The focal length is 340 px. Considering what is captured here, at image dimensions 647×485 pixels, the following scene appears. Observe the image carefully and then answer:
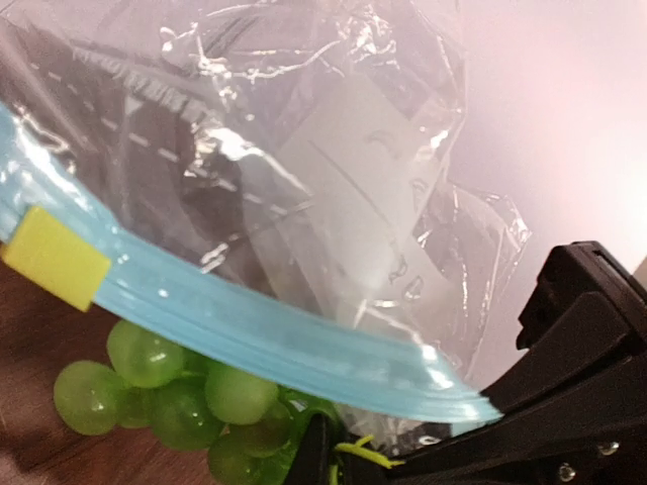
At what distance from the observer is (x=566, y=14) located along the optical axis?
0.329 meters

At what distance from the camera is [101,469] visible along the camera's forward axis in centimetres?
14.2

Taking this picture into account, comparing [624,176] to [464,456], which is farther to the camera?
[624,176]

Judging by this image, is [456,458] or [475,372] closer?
[456,458]

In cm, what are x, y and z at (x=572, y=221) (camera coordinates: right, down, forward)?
(33.6, -4.3, 39.3)

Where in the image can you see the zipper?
(253, 323)

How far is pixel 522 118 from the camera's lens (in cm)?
38.9

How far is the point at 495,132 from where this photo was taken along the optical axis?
1.331 feet

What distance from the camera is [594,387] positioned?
60mm

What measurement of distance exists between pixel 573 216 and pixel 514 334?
0.192m

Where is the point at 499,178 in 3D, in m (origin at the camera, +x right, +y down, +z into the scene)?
(0.227, -0.101, 0.416)

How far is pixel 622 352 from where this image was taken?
0.067 metres

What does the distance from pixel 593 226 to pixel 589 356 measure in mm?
443

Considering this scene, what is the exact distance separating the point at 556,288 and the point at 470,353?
0.401 m

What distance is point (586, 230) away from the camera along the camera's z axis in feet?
1.271

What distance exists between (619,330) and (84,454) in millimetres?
253

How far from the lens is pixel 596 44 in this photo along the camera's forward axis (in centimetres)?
32.3
